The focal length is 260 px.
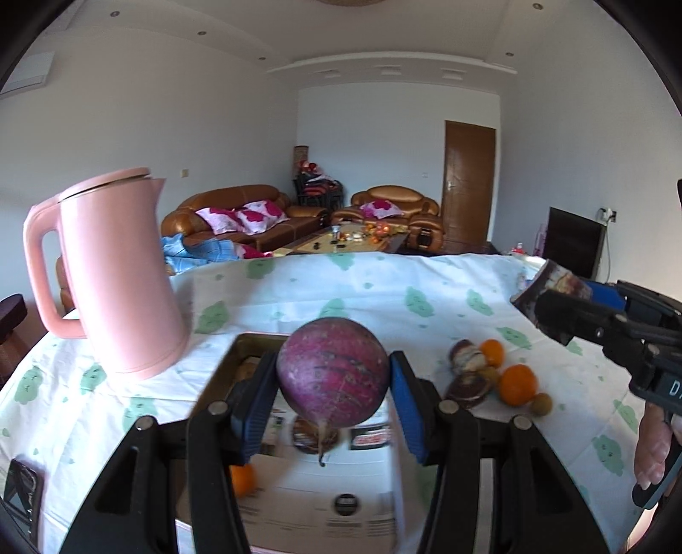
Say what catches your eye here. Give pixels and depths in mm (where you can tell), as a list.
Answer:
- gold metal tin (239,354): 258 mm
- tall pink kettle (111,281): 191 mm
- dark phone (21,499)
- round purple fruit (333,372): 92 mm

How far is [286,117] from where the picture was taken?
3693 millimetres

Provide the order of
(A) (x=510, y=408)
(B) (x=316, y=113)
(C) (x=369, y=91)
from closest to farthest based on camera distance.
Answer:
(A) (x=510, y=408)
(C) (x=369, y=91)
(B) (x=316, y=113)

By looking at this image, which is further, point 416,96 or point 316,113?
point 316,113

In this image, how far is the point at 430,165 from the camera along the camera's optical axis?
11.986 feet

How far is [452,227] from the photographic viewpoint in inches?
154.36

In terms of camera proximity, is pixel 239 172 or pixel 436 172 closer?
pixel 239 172

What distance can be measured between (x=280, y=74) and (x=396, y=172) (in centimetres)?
257.0

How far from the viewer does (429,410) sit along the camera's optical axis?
0.244 feet

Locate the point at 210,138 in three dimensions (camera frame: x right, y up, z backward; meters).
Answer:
(-1.459, 1.822, -2.452)

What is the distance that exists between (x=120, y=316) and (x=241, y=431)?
0.785ft

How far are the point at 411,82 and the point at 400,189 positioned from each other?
2.024 meters

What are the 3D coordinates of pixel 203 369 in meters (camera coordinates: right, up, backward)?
(-0.148, -0.088, -0.261)

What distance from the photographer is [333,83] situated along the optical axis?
3.510 metres

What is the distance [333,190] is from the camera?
3.977 m

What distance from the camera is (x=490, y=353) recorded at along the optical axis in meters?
0.257

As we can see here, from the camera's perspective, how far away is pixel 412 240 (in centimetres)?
311.2

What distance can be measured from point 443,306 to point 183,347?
398 mm
